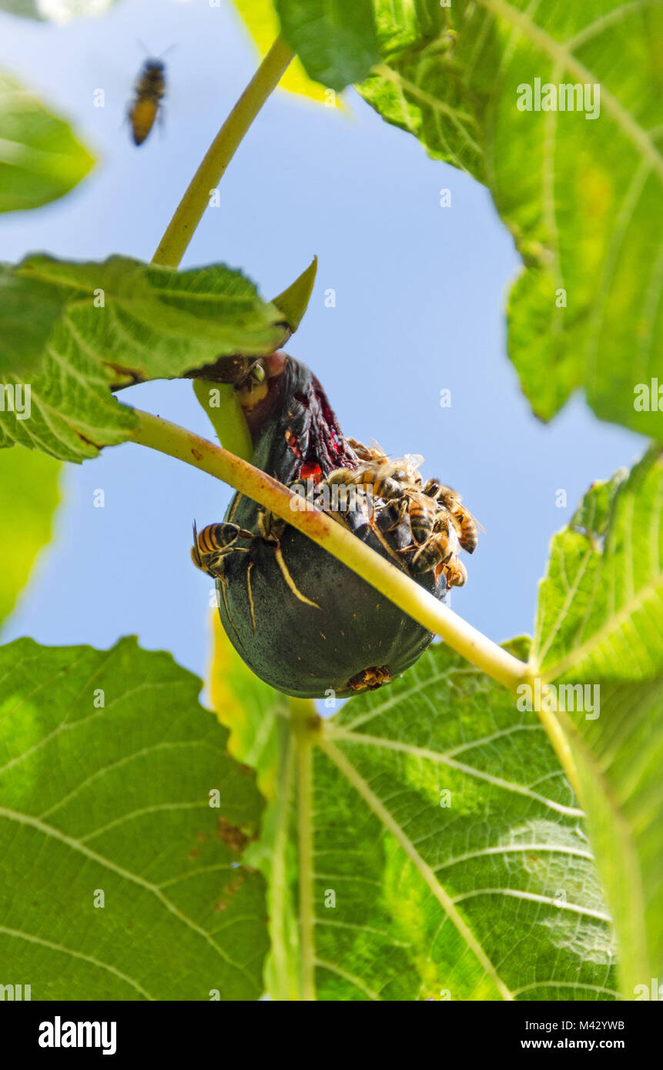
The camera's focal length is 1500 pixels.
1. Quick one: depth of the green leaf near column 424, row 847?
around 0.326 meters
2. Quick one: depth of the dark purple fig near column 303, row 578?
around 0.254 meters
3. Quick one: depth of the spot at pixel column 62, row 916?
around 0.303 meters
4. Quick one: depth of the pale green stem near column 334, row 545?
around 0.245 meters
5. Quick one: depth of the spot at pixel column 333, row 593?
around 0.254 meters
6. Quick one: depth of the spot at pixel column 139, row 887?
around 0.306 meters
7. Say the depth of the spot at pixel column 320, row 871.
around 0.334 meters
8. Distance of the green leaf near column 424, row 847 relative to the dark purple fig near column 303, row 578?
around 0.097 meters
